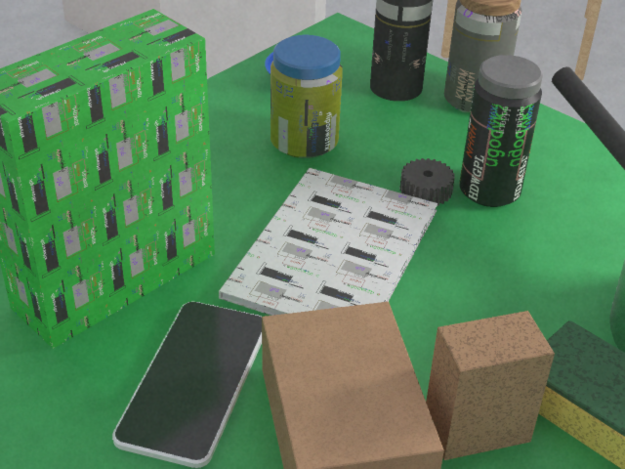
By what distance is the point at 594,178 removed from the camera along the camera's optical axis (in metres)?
1.015

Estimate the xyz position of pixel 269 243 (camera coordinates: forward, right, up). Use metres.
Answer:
(0.909, -0.040, -0.008)

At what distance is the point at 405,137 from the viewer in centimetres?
106.2

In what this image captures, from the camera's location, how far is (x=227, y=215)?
0.952m

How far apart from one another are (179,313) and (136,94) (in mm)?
196

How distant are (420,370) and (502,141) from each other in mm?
240

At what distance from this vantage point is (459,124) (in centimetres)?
108.3

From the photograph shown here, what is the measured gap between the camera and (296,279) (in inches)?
34.36

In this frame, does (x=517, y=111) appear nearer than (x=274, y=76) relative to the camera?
Yes

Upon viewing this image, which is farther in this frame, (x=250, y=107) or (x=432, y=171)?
(x=250, y=107)

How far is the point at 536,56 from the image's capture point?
2.907 metres

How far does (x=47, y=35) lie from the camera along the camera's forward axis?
114.69 inches

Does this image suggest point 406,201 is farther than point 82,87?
Yes

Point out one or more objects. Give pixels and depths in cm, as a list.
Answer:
- box (104, 172): 75.8 cm
- gear (428, 180): 97.0 cm

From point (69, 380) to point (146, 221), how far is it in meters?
0.141

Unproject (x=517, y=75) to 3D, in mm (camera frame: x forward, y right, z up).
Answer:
(896, 183, 142)

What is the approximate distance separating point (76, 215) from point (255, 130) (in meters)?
0.340

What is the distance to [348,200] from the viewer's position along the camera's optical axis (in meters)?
0.961
